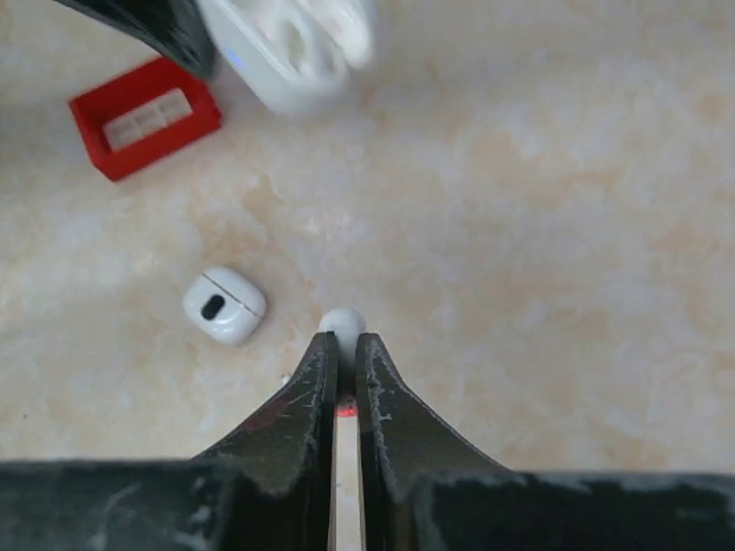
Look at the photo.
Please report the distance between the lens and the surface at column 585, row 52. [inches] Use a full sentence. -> From where the picture was taken, the surface at column 585, row 52 is about 18.3 in away.
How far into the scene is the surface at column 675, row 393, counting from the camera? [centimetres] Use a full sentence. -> The distance from the camera to the surface at column 675, row 393 is 38.2 cm.
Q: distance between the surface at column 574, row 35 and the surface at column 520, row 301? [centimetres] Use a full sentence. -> The real-world distance between the surface at column 574, row 35 and the surface at column 520, row 301 is approximately 22.6 cm.
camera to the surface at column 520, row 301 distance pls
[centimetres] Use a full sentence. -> Seen from the camera, the surface at column 520, row 301 lies at a depth of 41.0 cm.
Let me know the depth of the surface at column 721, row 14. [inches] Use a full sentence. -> The distance between the lens and the surface at column 721, row 14 is 18.3 in.
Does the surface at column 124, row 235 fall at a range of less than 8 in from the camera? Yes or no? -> No.
